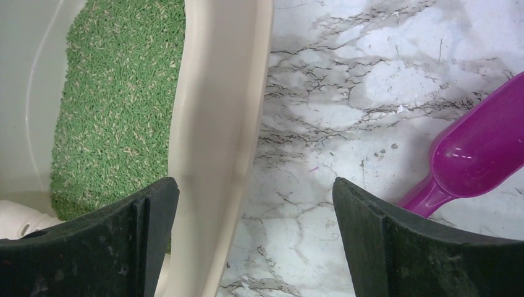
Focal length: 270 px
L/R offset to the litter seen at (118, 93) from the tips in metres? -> I'd say 0.163 meters to the left.
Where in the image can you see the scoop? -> (476, 155)
